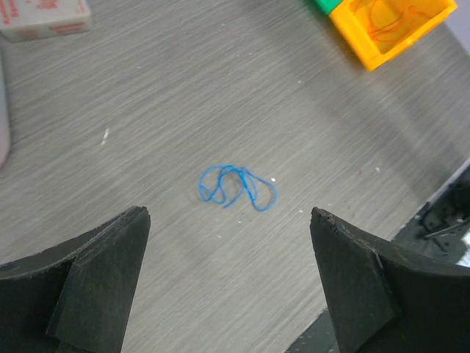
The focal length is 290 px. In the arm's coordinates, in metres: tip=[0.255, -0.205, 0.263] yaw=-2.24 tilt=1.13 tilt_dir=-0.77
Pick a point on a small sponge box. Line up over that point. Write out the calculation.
Small sponge box: pixel (26, 20)
Going straight down, the gripper lands at: (191, 236)
Offset right in the picture ≈ -0.219 m
Offset up in the picture ≈ 0.263 m
Picture right, in the arm's axes = (cos(yaw), sin(yaw)) = (cos(-2.24), sin(-2.24)) = (-0.620, -0.784)
Picture up, in the arm's axes = (-sin(yaw), cos(yaw)) = (0.784, -0.620)
Move = offset right × picture right + offset up × picture up = -0.219 × (-0.620, -0.784) + 0.263 × (0.784, -0.620) = (0.342, 0.009) m
New position = tip + move = (0.255, -0.205) + (0.342, 0.009) = (0.597, -0.196) m
Distance to move = √(0.342² + 0.009²) = 0.342 m
Lined up before the move (within 0.02 m)? 0.342 ≥ 0.02, so no
